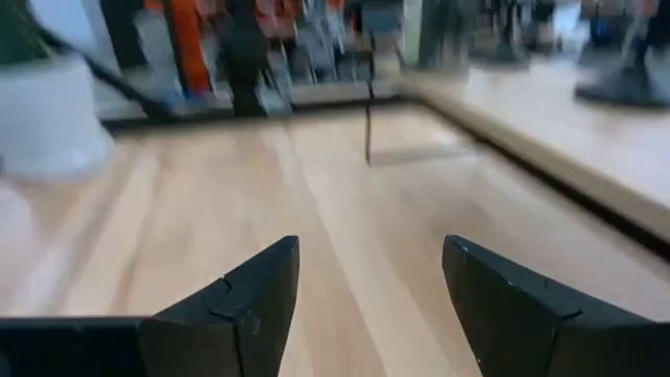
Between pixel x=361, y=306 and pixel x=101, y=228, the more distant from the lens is pixel x=101, y=228.
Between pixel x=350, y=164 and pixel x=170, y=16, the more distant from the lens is pixel x=170, y=16.
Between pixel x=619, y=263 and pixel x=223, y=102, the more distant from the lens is pixel x=223, y=102.
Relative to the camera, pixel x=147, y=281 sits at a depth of 12.0 inches.
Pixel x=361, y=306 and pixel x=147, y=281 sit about 7.7 inches from each other.
